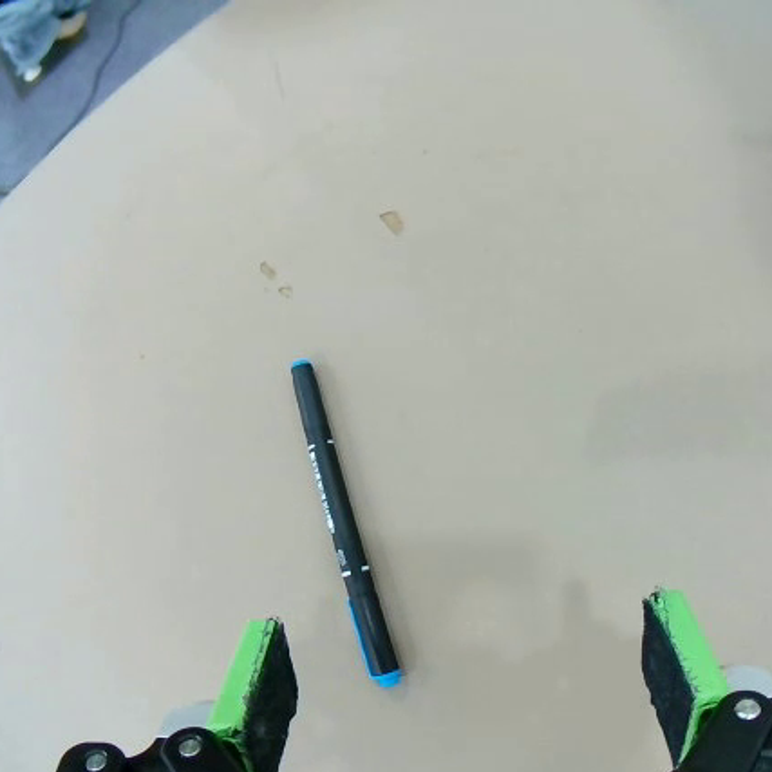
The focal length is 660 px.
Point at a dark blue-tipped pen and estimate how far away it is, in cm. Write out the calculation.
Pixel: (344, 517)
Edges: (295, 362), (388, 685)
Apparent size = √((388 − 295)² + (685 − 362)²) = 336 px
True size ≈ 13.0 cm
Depth = focal length × true size / apparent size = 660 × 13.0 / 336 = 25.5 cm
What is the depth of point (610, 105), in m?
0.25
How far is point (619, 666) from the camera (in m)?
0.23
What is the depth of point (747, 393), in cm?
23.3
